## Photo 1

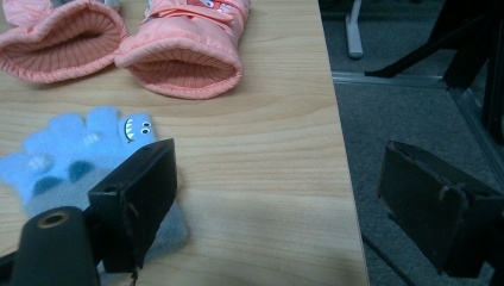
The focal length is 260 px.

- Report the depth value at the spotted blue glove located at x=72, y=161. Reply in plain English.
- That's 14.7 cm.
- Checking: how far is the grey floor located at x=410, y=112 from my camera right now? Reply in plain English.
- It's roughly 106.5 cm from the lens.
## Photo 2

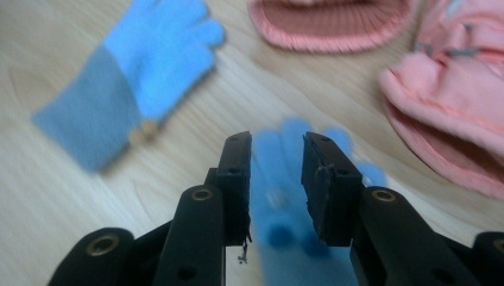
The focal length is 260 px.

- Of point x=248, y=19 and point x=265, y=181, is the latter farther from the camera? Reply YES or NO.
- NO
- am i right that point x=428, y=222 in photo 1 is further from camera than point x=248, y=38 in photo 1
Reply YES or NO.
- NO
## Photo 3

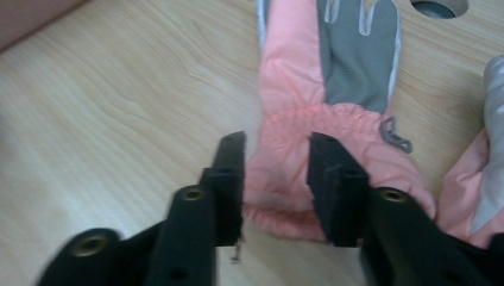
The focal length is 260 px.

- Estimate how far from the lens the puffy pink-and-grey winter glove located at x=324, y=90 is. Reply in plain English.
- 15.6 cm.
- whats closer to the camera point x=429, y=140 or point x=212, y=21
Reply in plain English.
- Point x=429, y=140 sits closer.
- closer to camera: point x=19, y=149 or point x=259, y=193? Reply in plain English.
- point x=259, y=193
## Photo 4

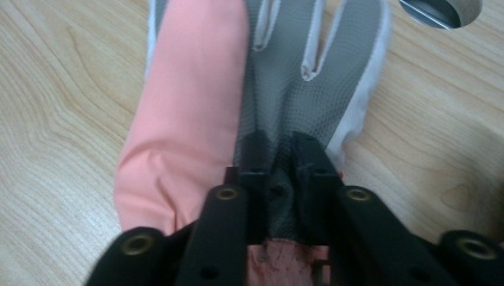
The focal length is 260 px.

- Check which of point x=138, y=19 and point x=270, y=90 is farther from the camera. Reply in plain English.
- That's point x=138, y=19.
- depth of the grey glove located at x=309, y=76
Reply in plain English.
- Depth: 12.7 cm.
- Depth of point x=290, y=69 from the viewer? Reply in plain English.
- Point x=290, y=69 sits about 12.9 cm away.
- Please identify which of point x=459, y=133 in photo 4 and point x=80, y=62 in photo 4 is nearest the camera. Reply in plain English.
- Point x=459, y=133 in photo 4 is closer to the camera.
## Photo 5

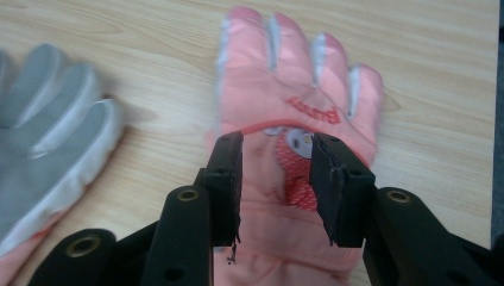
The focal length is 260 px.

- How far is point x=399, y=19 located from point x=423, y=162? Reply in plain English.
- Somewhere around 12.2 cm.
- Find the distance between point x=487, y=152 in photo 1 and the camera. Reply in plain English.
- Looks like 89.5 cm.
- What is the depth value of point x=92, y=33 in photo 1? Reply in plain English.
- Somewhere near 21.5 cm.
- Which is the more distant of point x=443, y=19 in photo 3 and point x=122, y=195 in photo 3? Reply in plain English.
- It would be point x=443, y=19 in photo 3.
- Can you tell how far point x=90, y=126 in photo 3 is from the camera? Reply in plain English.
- 20.2 cm from the camera.
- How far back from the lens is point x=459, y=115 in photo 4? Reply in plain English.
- Around 13.3 cm.
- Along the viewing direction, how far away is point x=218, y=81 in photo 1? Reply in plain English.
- 19.1 cm or so.
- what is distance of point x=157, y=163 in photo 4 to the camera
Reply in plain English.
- Point x=157, y=163 in photo 4 sits about 9.5 cm away.
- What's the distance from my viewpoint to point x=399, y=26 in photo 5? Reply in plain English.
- It's about 20.7 cm away.
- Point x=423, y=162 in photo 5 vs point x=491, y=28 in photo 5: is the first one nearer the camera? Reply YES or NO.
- YES
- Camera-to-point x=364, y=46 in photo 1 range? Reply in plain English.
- Around 144.0 cm.
